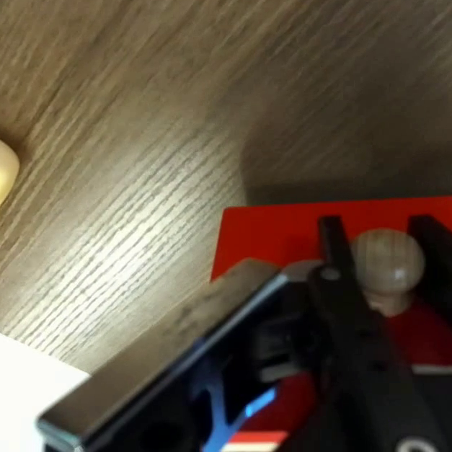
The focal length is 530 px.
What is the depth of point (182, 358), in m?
0.09
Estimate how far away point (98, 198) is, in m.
0.24
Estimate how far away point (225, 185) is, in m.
0.23
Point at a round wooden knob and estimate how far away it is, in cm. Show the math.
Location: (385, 247)
Endpoints: (383, 229), (399, 313)
Span in the image = sqrt((399 - 383)^2 + (313 - 229)^2) = 86 px
Actual span ≈ 2.6 cm
Distance from the camera = focal length * actual span / span in the image = 530 * 2.6 / 86 = 16.0 cm
